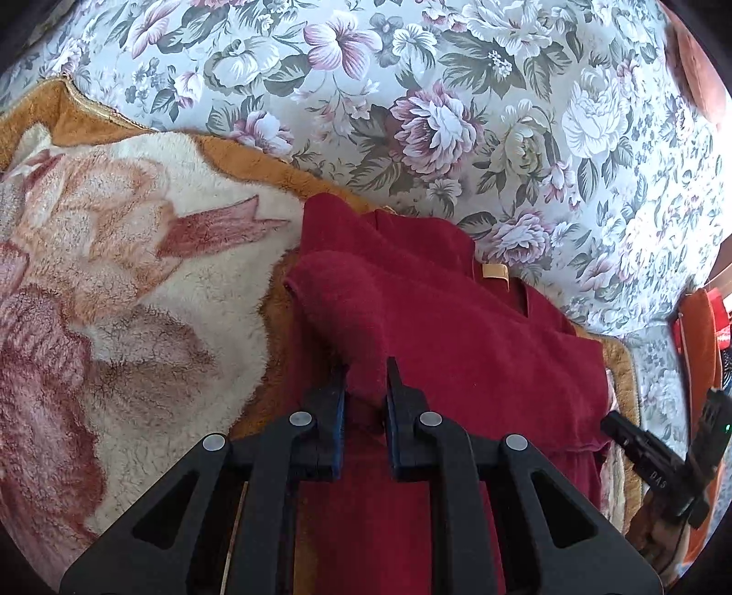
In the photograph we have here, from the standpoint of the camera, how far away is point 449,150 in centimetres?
21.2

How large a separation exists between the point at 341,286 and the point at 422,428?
7.0cm

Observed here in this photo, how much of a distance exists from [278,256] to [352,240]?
0.05 metres

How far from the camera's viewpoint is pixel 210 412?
11.1cm

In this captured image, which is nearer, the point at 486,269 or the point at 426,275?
the point at 426,275

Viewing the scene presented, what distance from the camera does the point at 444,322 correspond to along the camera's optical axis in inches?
6.44

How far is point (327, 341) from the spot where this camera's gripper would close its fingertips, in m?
0.03

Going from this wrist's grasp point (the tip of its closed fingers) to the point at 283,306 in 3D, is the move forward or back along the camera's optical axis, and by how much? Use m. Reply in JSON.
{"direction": "forward", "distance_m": 0.027}

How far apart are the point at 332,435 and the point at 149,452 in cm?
9.3

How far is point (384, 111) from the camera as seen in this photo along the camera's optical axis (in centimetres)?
19.2

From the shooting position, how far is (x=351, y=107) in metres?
0.19

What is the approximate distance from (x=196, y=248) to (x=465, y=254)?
21.9cm

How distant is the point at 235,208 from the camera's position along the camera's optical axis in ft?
0.58

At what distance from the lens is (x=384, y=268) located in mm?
162

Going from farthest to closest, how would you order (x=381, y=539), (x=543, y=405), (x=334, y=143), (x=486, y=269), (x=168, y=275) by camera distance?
(x=486, y=269)
(x=334, y=143)
(x=543, y=405)
(x=168, y=275)
(x=381, y=539)

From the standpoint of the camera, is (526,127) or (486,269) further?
(486,269)

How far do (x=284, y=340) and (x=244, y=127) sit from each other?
0.629ft

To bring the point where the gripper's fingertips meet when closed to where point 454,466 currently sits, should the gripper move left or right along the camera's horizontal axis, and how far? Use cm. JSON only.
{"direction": "right", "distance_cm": 2.3}

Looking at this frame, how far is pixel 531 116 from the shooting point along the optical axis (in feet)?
0.62

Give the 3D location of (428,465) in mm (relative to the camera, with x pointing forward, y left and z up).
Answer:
(65, -18, -44)

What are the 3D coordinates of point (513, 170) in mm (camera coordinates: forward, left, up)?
(221, -144, 123)

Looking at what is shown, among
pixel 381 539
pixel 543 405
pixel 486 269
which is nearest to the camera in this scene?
pixel 381 539

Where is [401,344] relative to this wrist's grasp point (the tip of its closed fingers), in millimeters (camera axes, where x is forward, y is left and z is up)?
(6, -19, 13)

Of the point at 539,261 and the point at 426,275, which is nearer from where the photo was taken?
the point at 426,275

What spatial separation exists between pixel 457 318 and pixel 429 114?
0.17m

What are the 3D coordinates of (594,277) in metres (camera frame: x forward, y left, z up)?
(0.295, -0.323, 0.031)

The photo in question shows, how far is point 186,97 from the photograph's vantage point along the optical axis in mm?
170
